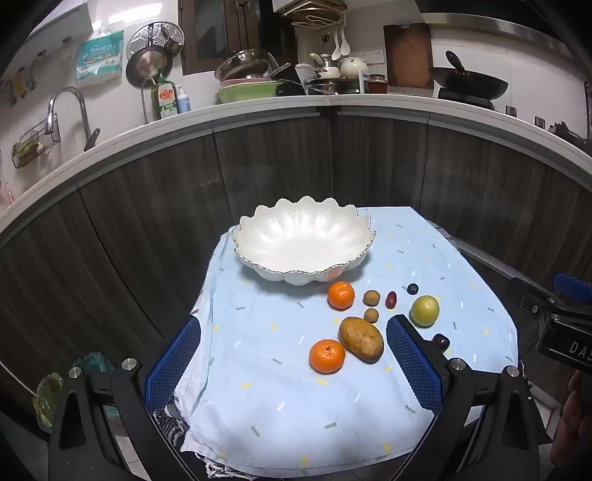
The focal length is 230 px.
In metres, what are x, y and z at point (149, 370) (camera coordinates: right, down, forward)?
(-0.051, 0.042, 0.061)

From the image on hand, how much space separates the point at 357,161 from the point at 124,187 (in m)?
0.732

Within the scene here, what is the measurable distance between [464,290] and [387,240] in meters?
0.218

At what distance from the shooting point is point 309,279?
1.184 feet

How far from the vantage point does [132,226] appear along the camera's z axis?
495 mm

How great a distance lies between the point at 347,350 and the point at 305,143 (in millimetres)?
674

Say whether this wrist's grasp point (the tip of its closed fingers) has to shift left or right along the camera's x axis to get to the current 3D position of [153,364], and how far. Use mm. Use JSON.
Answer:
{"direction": "left", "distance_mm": 50}

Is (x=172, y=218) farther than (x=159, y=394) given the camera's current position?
Yes

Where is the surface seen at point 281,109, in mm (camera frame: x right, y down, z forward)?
(-35, -446, 610)

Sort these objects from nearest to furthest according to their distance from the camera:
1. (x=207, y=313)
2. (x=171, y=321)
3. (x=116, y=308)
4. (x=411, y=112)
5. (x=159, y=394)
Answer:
(x=159, y=394)
(x=207, y=313)
(x=411, y=112)
(x=116, y=308)
(x=171, y=321)

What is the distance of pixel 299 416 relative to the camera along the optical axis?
222 mm

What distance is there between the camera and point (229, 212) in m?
0.672

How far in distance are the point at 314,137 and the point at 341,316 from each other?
2.110ft

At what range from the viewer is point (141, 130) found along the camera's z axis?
39.2cm

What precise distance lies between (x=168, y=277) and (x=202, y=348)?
406 mm

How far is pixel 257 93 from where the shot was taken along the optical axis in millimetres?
788

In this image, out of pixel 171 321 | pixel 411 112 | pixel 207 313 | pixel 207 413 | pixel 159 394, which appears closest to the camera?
pixel 159 394

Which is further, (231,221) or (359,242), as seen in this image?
(231,221)

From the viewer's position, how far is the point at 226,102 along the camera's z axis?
837 mm

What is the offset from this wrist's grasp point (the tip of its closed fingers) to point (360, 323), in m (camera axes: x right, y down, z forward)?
(0.094, 0.063, 0.160)

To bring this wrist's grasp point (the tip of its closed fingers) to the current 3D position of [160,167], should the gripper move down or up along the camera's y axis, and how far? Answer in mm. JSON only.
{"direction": "up", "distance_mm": 252}

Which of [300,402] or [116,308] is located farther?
[116,308]

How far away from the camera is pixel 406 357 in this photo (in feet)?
0.272

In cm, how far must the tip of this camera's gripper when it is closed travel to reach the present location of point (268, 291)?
28.1

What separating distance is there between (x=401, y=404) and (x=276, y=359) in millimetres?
181

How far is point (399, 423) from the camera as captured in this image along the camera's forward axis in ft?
0.625

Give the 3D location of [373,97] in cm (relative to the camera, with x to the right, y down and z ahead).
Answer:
(24.1, -46.2, 53.2)
